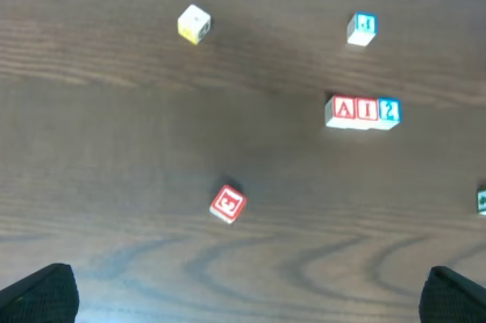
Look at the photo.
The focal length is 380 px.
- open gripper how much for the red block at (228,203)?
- Roughly 3.2 centimetres.
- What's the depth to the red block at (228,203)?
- Around 41.3 centimetres.
